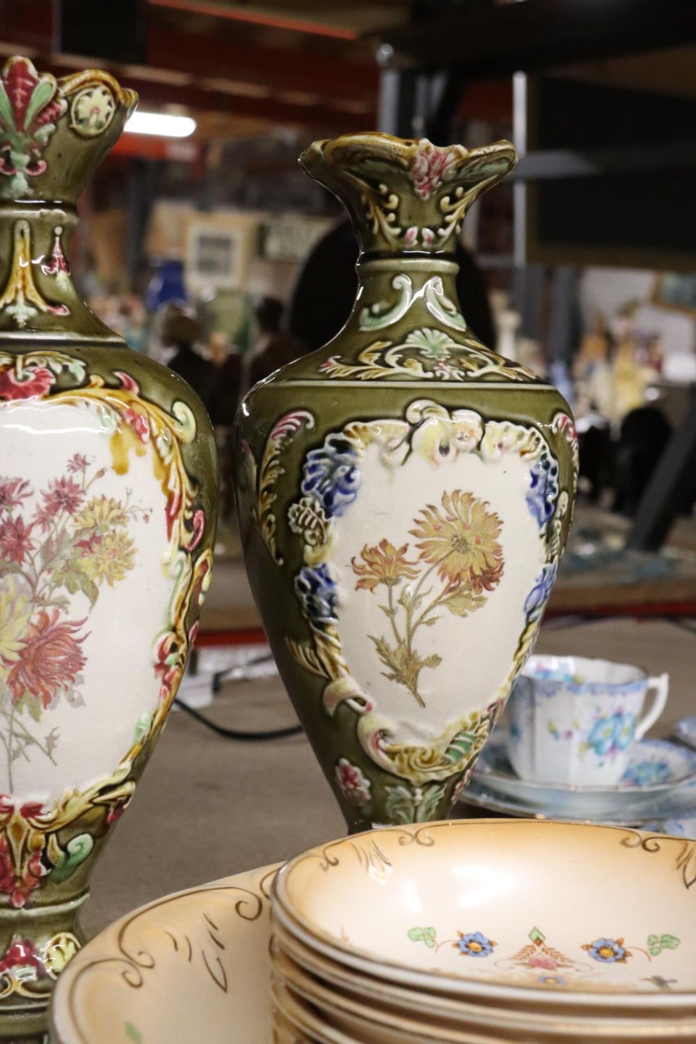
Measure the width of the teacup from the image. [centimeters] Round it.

9 cm.

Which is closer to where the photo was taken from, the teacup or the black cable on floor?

The teacup.

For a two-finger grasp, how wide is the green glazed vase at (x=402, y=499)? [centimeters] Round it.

15 cm.

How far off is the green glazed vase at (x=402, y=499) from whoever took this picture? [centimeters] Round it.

86 cm.

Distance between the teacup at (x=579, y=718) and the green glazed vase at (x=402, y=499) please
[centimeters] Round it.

24 cm.

